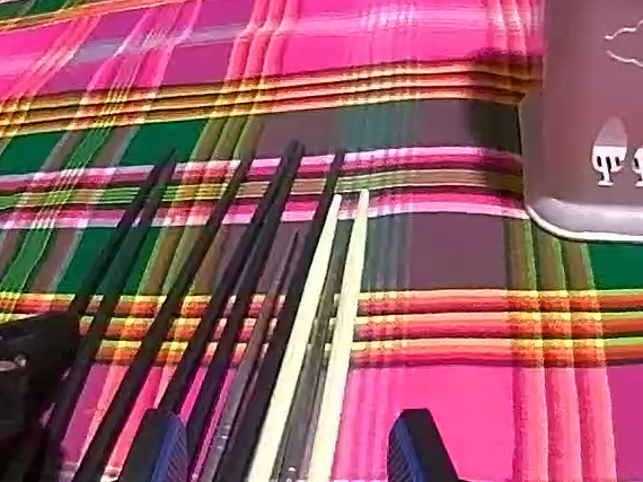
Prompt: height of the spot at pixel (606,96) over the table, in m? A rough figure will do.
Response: 0.06 m.

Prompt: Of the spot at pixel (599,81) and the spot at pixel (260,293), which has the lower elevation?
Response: The spot at pixel (260,293).

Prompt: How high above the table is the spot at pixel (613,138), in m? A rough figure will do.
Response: 0.04 m.

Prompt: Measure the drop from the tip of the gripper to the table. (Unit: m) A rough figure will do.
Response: 0.06 m.

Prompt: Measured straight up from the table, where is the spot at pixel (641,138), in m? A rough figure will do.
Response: 0.04 m.

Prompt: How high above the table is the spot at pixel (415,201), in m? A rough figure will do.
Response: 0.00 m.

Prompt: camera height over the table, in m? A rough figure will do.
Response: 0.18 m.

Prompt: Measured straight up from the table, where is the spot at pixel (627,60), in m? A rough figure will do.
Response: 0.07 m.

